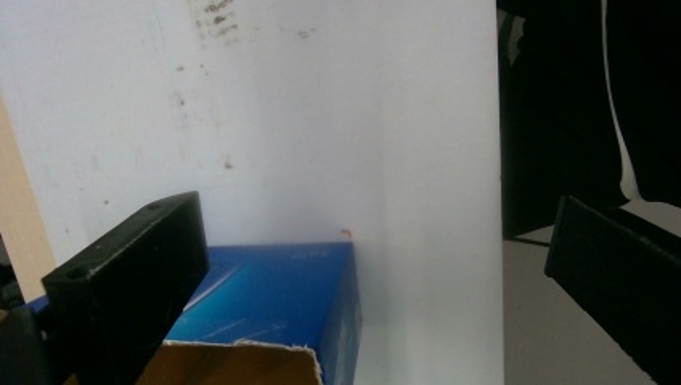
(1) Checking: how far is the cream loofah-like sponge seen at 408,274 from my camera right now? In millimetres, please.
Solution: I'd need a view that shows the cream loofah-like sponge, and this one doesn't.
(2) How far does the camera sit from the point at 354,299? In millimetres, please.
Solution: Approx. 324 mm.
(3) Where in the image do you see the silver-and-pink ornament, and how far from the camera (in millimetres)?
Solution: I can't find the silver-and-pink ornament in this picture.
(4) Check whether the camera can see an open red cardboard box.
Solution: No.
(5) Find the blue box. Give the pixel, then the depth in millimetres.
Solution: 281,305, 238 mm
